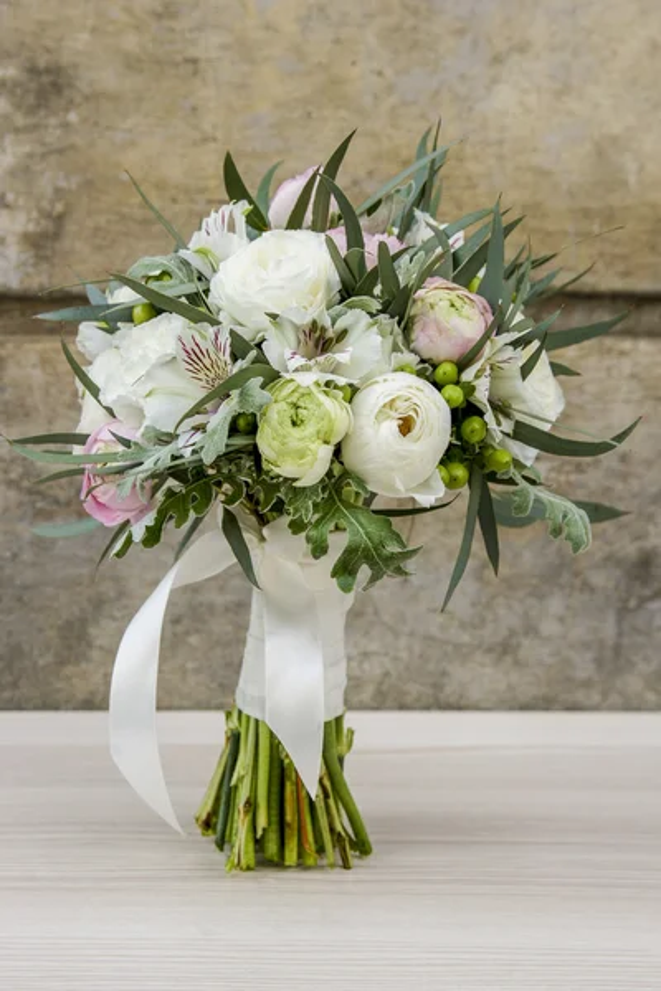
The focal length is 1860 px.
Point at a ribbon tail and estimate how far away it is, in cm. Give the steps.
Position in the image: (146, 678)
Edges: (129, 783), (205, 535)
Apparent size = √((205 − 129)² + (783 − 535)²) = 259 px
True size ≈ 12.3 cm
Distance = focal length × true size ÷ apparent size = 1860 × 12.3 ÷ 259 = 88.3 cm
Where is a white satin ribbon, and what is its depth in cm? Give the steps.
Position in the image: (268, 661)
Edges: (116, 763), (341, 542)
Apparent size = √((341 − 116)² + (763 − 542)²) = 315 px
True size ≈ 15.0 cm
Distance = focal length × true size ÷ apparent size = 1860 × 15.0 ÷ 315 = 88.6 cm
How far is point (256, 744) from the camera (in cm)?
90.3
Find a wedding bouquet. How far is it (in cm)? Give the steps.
Position in the image: (306, 451)
Edges: (202, 828), (425, 134)
Apparent size = √((425 − 202)² + (828 − 134)²) = 729 px
True size ≈ 32.8 cm
Distance = focal length × true size ÷ apparent size = 1860 × 32.8 ÷ 729 = 83.7 cm
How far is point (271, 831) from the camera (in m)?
0.903
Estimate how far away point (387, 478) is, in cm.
80.2
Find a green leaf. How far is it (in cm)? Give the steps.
Position in the image: (466, 534)
Edges: (443, 611), (478, 468)
Apparent size = √((478 − 443)² + (611 − 468)²) = 147 px
True size ≈ 6.7 cm
Distance = focal length × true size ÷ apparent size = 1860 × 6.7 ÷ 147 = 84.8 cm
